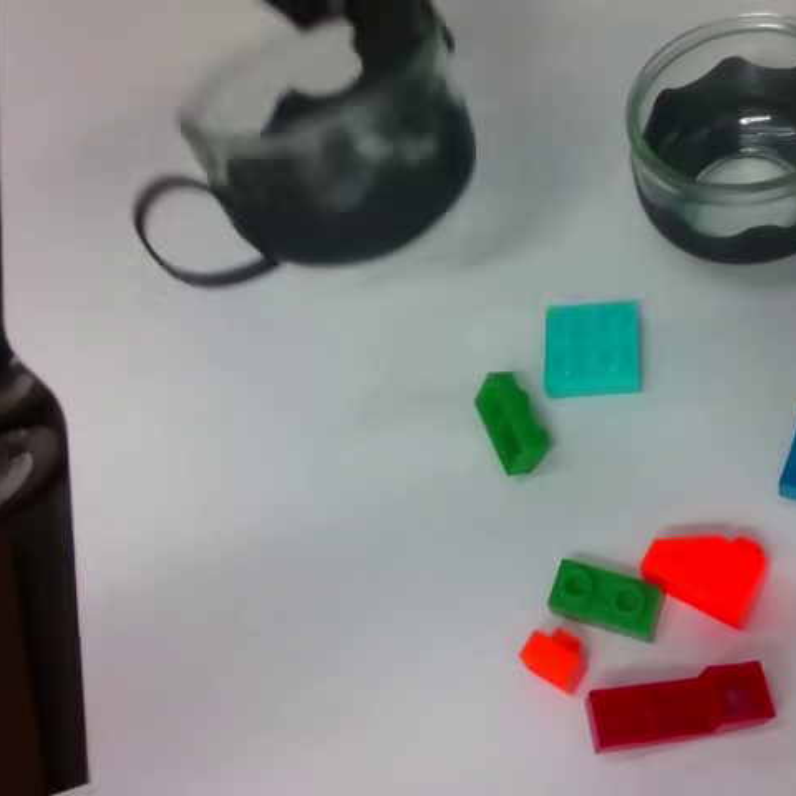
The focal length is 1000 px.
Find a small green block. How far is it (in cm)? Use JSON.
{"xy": [592, 596], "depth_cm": 29.7}
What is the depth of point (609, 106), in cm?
39.7
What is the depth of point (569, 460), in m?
0.330
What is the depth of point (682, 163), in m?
0.363
